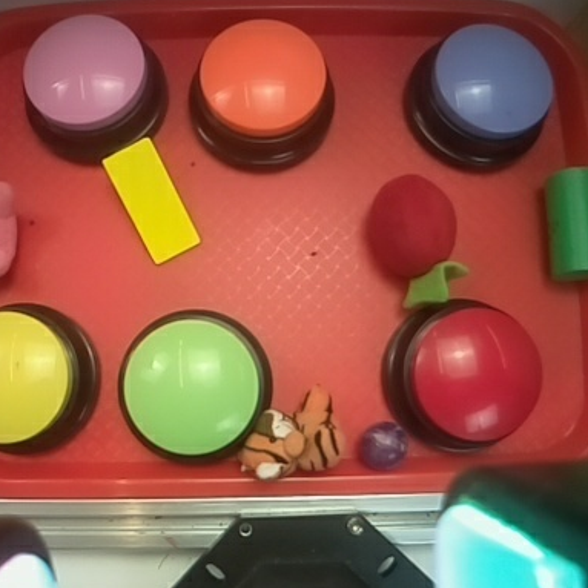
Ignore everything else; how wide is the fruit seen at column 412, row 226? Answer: 4.9 centimetres
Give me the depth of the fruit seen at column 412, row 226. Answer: 26.2 centimetres
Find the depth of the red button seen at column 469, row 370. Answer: 26.5 centimetres
